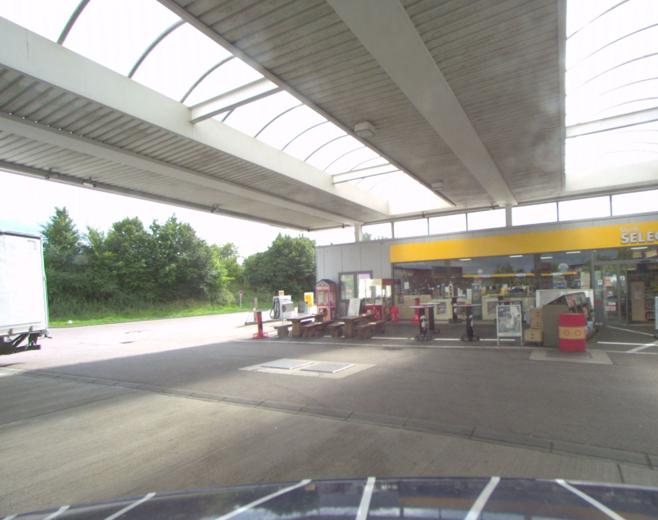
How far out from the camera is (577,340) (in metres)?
7.77

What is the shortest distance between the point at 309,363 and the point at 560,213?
11469mm

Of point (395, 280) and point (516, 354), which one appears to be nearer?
point (516, 354)

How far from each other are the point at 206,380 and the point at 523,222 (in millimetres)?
12888

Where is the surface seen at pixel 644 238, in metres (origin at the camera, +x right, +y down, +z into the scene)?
(10.95, -0.79, 11.63)

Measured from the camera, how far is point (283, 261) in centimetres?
4142

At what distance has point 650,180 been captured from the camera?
445 inches

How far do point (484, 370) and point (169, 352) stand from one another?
10.6m

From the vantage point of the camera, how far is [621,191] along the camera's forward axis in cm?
1256

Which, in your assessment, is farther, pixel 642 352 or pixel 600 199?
pixel 600 199

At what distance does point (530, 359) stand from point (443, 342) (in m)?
3.58

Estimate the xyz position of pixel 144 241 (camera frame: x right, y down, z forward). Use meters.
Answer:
(-14.79, -1.39, 32.31)

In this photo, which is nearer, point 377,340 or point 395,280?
point 377,340

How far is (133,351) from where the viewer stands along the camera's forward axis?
46.6 ft

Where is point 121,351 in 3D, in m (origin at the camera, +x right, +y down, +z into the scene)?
(-7.66, 3.46, 14.51)

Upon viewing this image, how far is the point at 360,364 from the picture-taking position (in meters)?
8.72

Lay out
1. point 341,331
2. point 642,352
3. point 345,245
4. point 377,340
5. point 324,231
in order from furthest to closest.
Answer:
point 324,231, point 345,245, point 341,331, point 377,340, point 642,352

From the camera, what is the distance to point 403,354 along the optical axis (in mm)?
9895

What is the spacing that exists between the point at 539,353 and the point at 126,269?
30531mm

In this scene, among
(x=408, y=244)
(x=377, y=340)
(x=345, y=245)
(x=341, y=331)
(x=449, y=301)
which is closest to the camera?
(x=377, y=340)

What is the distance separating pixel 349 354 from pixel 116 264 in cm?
2655

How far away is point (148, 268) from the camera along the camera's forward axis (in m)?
32.4

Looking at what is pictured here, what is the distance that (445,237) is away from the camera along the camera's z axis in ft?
51.8
